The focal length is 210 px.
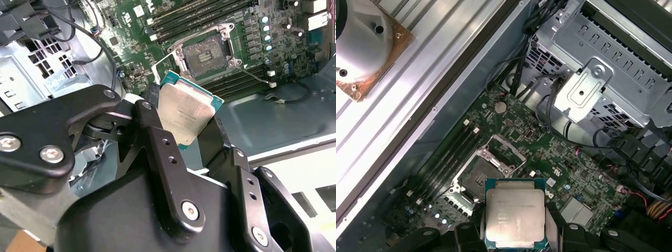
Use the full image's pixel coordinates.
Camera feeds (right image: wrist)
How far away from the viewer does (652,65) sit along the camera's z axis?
274 mm

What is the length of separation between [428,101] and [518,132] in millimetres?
183

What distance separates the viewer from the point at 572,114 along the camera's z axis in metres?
0.274

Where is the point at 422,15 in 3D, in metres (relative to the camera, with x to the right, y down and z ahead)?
(-0.149, -0.209, 0.383)

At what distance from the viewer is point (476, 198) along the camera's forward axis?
34.8 cm

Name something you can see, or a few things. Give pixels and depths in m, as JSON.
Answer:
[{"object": "open socket", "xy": [480, 176], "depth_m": 0.349}, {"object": "cpu", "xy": [514, 217], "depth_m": 0.149}]

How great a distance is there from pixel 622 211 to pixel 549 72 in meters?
0.260

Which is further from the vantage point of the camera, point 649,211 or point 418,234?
point 649,211

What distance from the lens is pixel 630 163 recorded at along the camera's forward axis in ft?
0.990

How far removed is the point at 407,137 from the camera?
0.666 feet

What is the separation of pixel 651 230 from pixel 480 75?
1.024 feet

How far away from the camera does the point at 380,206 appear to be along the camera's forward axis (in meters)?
0.296

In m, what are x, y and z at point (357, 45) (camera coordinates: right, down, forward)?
(-0.217, -0.123, 0.307)

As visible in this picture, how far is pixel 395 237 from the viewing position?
322 millimetres

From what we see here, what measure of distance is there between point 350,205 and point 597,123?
14.53 inches

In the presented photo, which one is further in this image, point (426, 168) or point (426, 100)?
point (426, 168)

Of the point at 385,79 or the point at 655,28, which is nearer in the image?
the point at 655,28

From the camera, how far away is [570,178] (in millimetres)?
351
